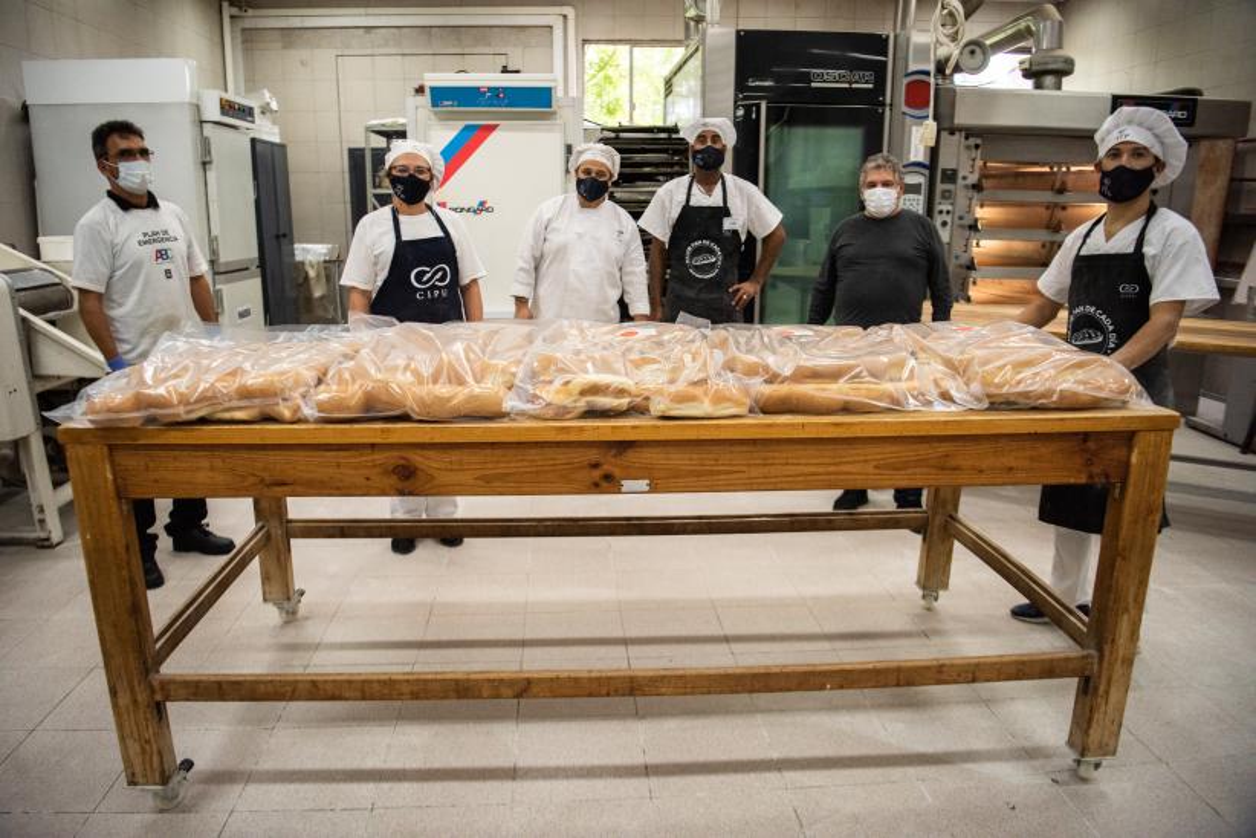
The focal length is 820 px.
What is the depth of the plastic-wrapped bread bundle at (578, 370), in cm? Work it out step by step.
Opposite edges: (509, 396), (641, 396)
Real size: about 26.2 cm
Size in the image = 641 - 509 = 132 px
Distance = focal length * real size / size in the image = 820 * 26.2 / 132 = 162.8 cm
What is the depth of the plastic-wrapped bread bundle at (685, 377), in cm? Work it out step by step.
Opposite edges: (634, 380), (742, 380)
Real size: about 21.9 cm
Size in the image = 742 - 634 = 108 px
Distance = focal length * real size / size in the image = 820 * 21.9 / 108 = 166.3 cm
